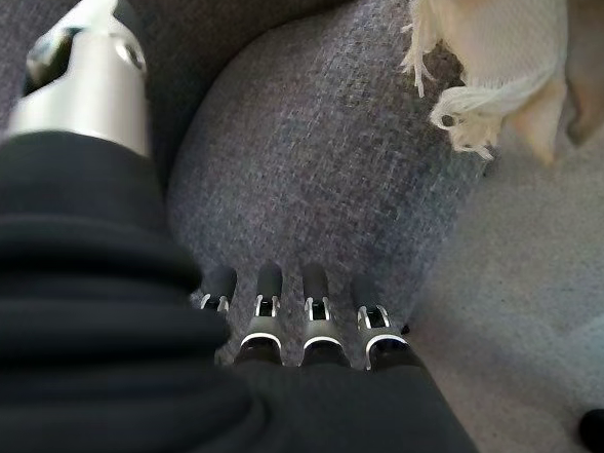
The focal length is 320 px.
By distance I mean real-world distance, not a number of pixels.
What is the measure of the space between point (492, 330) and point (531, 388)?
3.76 inches

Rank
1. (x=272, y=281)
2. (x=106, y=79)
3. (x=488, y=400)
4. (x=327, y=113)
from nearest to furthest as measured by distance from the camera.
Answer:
(x=106, y=79) → (x=272, y=281) → (x=327, y=113) → (x=488, y=400)

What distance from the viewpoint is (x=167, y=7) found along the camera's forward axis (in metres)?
0.613

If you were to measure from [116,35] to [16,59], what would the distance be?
0.763 m

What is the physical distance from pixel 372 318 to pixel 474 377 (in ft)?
2.003

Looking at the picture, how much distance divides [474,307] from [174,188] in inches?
25.25

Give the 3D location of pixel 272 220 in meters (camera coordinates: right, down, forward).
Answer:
(-0.042, -0.010, 0.433)

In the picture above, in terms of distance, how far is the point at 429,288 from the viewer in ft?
2.321

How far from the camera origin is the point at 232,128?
591mm

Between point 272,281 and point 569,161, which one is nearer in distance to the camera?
point 272,281

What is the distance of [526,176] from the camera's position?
677mm

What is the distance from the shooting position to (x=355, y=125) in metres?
0.394

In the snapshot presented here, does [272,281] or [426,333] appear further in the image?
[426,333]

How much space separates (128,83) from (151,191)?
0.99 inches

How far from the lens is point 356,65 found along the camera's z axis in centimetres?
42.8

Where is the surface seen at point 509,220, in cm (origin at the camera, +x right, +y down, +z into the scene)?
(39.6, -1.5, 66.9)

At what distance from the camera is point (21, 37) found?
1.887 ft

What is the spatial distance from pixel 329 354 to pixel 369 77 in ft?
1.255

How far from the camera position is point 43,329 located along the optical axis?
42 millimetres

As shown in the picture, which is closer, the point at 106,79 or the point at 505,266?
the point at 106,79

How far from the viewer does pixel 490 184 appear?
707mm

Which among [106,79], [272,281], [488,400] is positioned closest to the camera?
[106,79]

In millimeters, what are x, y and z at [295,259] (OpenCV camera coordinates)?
(-9, 38, 388)
